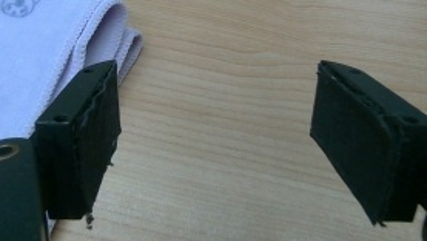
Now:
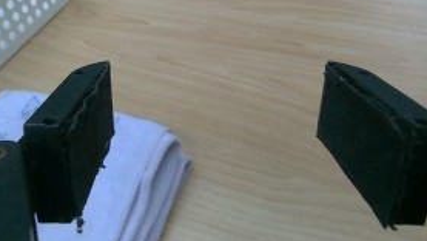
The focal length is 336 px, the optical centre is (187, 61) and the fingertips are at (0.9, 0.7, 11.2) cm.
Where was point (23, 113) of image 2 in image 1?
out of view
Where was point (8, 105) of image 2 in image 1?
out of view
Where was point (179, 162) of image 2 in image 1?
[124, 36]
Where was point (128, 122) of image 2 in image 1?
out of view
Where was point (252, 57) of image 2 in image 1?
out of view
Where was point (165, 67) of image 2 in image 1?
out of view
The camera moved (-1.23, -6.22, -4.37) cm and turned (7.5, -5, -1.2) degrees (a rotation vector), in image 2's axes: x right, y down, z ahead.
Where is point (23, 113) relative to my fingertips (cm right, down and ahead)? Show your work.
In image 1: out of view, so can't triangulate
Estimated depth ≈ 26.0 cm
Right of the camera = (x - centre x) · depth / focal length = (23 - 187) · 26.0 / 336 = -12.7 cm
Down from the camera = (y - centre y) · depth / focal length = (113 - 61) · 26.0 / 336 = 4.0 cm
From the fingertips = (right, down, depth) - fingertips = (-12.7, 4.0, 26.0) - (0.9, 0.7, 11.2) = (-13.6, 3.3, 14.8) cm
Is that point where the fingertips would close? no
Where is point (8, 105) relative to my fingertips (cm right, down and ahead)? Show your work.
In image 1: out of view, so can't triangulate
Estimated depth ≈ 26.6 cm
Right of the camera = (x - centre x) · depth / focal length = (8 - 187) · 26.6 / 336 = -14.2 cm
Down from the camera = (y - centre y) · depth / focal length = (105 - 61) · 26.6 / 336 = 3.5 cm
From the fingertips = (right, down, depth) - fingertips = (-14.2, 3.5, 26.6) - (0.9, 0.7, 11.2) = (-15.1, 2.8, 15.4) cm
Is that point where the fingertips would close? no
